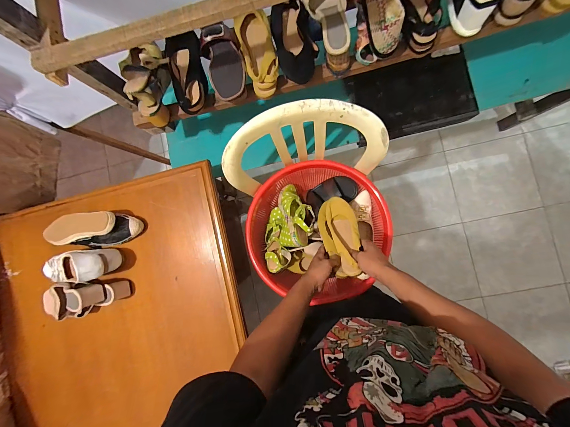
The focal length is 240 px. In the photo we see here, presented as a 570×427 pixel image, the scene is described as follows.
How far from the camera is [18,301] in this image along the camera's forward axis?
0.754 meters

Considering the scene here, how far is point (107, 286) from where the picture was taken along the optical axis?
66.1 cm

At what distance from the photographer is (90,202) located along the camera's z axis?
0.743 m

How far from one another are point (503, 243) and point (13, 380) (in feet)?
6.730

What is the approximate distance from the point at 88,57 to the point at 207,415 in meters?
0.574

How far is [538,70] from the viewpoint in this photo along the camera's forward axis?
0.713 metres

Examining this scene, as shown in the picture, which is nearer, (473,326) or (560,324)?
(473,326)

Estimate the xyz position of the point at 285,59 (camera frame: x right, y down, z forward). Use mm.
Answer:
(1, -358, 564)

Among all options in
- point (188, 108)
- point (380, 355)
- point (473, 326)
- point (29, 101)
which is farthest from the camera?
point (29, 101)

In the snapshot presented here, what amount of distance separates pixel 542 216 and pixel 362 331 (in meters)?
1.440

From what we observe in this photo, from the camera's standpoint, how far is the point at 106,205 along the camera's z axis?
0.719m

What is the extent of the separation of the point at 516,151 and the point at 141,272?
70.16 inches

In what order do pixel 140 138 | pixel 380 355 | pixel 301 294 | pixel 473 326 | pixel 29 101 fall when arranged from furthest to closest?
pixel 140 138 → pixel 29 101 → pixel 301 294 → pixel 473 326 → pixel 380 355

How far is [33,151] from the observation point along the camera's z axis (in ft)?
2.588

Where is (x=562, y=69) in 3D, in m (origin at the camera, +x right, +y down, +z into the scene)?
(0.810, -0.420, 0.707)

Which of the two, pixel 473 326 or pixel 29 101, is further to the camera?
pixel 29 101

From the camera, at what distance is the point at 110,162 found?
1.438 metres

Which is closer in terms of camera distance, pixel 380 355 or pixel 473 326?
pixel 380 355

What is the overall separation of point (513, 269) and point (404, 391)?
1.394 metres

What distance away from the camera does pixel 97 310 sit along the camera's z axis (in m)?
0.726

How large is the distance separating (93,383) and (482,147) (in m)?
1.981

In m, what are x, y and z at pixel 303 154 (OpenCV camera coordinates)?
(0.058, -0.189, 0.774)

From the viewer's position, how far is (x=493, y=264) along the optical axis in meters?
1.234
